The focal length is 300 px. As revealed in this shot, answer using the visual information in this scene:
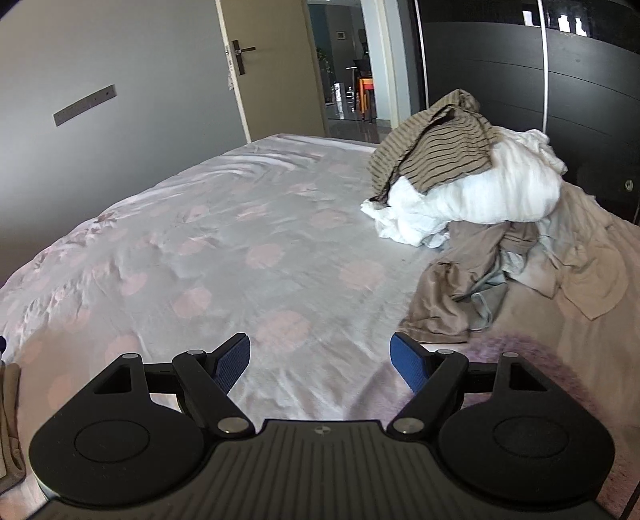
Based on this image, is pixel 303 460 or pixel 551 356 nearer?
pixel 303 460

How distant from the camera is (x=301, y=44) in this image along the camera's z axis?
1758 millimetres

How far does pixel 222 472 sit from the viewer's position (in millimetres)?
45

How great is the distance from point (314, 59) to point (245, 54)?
2.083 ft

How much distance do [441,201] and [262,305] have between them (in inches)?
11.53

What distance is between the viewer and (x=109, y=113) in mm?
1261

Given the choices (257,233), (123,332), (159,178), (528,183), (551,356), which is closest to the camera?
(551,356)

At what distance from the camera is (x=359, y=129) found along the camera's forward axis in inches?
124.30

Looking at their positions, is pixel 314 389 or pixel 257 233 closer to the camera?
pixel 314 389

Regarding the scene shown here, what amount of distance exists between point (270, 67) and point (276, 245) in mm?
1746

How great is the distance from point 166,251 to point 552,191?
0.705 metres

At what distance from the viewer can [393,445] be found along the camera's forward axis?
0.054m

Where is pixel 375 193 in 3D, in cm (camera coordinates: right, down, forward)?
(10.7, -14.9, 58.1)

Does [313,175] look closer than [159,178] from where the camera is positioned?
Yes

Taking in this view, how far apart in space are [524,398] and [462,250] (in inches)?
14.12

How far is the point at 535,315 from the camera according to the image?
0.314 metres

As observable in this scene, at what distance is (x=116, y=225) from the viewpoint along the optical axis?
0.778 m

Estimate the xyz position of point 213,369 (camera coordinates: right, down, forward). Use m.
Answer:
(-0.037, 0.035, 0.095)

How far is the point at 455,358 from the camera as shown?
0.092 meters

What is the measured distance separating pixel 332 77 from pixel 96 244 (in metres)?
4.802

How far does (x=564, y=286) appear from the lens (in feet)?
1.074

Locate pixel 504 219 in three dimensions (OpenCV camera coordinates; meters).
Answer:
(0.238, -0.063, 0.336)

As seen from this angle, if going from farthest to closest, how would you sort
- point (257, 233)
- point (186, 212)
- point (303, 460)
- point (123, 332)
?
point (186, 212) > point (257, 233) > point (123, 332) > point (303, 460)
